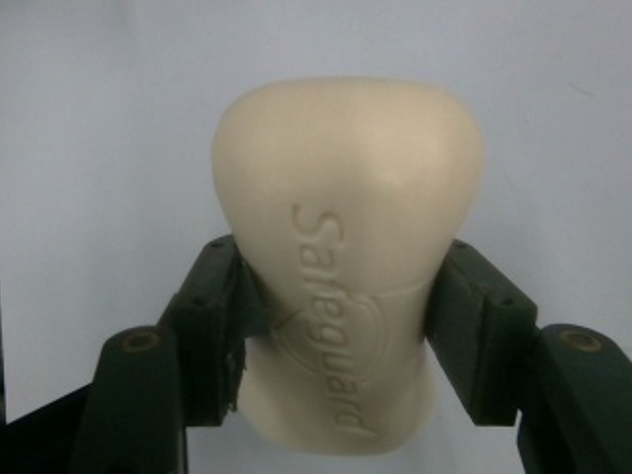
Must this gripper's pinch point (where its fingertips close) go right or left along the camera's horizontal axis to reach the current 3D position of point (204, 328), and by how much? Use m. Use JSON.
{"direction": "left", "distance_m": 0.021}

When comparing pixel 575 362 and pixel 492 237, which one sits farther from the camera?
pixel 492 237

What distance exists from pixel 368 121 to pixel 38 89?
150 millimetres

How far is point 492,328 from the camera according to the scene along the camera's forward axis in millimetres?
71

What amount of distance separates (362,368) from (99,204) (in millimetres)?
116

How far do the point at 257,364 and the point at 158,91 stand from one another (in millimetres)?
113

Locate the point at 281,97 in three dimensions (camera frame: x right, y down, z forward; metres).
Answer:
(-0.006, -0.025, 0.075)

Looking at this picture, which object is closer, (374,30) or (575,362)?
(575,362)

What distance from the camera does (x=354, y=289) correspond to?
8.0 centimetres

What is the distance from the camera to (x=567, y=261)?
14.1 cm

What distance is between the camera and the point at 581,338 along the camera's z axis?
0.069 metres

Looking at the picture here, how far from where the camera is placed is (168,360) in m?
0.060

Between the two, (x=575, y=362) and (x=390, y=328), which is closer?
(x=575, y=362)

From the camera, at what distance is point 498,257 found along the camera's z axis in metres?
0.143

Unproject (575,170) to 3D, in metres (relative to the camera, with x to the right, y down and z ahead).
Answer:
(0.085, -0.022, 0.145)

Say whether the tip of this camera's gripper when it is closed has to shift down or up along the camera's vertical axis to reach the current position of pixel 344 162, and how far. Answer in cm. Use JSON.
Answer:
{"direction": "up", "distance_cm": 1.9}

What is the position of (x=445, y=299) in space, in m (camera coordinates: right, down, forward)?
(0.025, 0.012, 0.086)

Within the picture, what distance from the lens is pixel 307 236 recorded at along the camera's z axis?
76mm

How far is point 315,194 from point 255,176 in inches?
0.42

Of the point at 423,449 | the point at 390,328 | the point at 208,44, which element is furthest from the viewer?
the point at 208,44

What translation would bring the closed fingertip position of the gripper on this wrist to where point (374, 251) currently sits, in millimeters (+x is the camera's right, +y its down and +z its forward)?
(7, -4, -36)

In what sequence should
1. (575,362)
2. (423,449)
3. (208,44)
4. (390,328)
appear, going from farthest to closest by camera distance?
(208,44)
(423,449)
(390,328)
(575,362)

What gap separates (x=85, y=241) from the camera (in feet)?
0.497

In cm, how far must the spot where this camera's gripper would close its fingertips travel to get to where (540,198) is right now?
7.9

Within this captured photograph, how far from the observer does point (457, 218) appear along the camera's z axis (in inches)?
3.20

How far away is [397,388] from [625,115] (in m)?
0.124

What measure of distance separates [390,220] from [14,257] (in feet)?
0.478
